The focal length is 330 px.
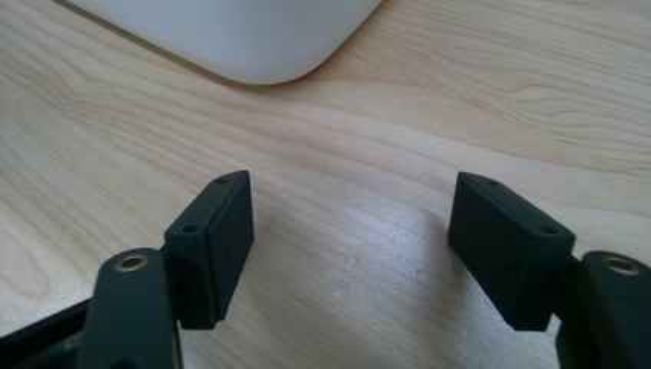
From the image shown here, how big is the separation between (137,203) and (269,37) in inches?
2.78

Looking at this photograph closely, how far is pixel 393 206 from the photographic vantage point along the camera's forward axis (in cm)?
11.1

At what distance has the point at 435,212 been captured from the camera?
11.0cm

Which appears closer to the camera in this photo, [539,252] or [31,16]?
[539,252]

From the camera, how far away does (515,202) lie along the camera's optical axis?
0.07m

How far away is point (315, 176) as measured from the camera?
0.383 ft

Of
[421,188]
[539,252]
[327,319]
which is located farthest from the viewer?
[421,188]

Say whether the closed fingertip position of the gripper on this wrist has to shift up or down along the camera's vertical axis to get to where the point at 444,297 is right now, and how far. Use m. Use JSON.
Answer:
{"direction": "down", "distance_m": 0.027}

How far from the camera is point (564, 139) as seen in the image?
0.410ft

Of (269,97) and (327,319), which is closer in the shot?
(327,319)

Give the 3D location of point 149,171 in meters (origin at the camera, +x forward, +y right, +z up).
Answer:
(0.117, -0.062, 0.005)

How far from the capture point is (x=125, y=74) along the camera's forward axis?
5.50 inches

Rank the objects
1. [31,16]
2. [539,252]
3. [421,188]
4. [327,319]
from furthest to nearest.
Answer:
[31,16] > [421,188] > [327,319] > [539,252]

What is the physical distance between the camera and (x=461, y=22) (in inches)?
6.20

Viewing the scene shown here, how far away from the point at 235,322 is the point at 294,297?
0.02 meters

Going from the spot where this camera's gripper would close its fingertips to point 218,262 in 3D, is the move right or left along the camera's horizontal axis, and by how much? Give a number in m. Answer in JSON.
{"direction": "left", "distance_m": 0.031}

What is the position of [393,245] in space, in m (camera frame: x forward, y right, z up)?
(0.105, 0.022, -0.019)

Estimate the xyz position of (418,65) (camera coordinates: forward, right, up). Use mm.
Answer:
(143, 40, 51)

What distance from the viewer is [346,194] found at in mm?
113

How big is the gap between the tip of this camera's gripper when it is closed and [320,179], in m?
0.01

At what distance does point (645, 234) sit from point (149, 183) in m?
0.17

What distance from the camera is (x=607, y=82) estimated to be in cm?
13.9

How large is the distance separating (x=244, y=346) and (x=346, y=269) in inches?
1.39

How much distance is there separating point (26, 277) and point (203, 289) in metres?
0.07

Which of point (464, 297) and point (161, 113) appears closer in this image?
point (464, 297)

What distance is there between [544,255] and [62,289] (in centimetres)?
12.6

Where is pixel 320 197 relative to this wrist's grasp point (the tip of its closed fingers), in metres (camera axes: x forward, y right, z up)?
(0.000, -0.010, 0.002)
